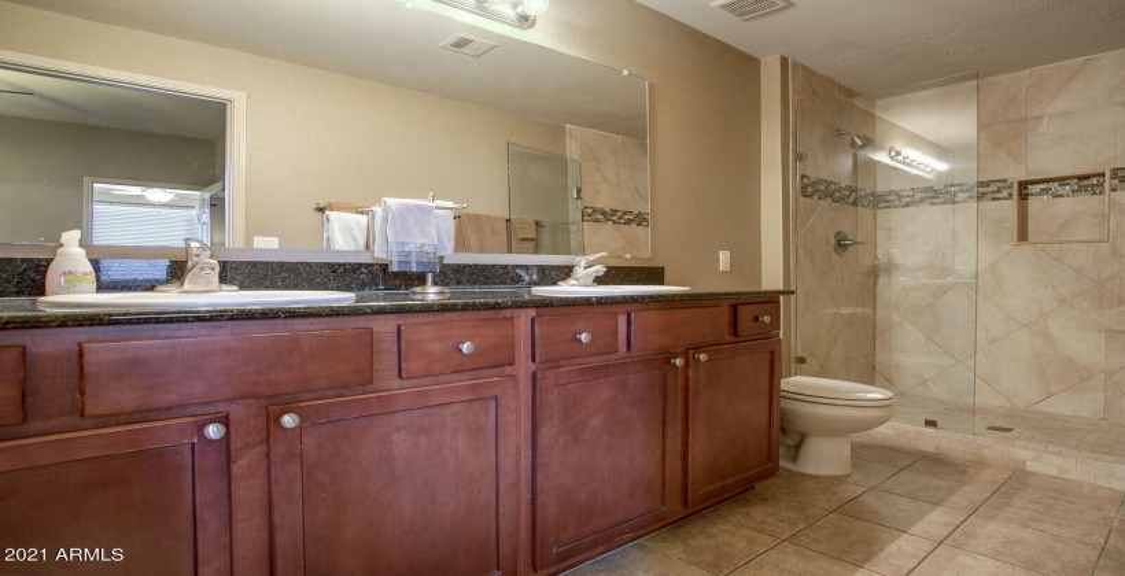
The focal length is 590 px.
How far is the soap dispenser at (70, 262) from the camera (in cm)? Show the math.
Edges: (71, 229), (71, 294)
Real span ≈ 13.9 cm
Apparent span = 294 − 229 = 65 px
Depth = focal length × real span ÷ apparent span = 590 × 13.9 ÷ 65 = 126.2 cm
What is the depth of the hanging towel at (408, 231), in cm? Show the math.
Edges: (408, 199), (408, 272)
Real span ≈ 21.2 cm
Apparent span = 272 − 199 = 73 px
Depth = focal length × real span ÷ apparent span = 590 × 21.2 ÷ 73 = 171.3 cm
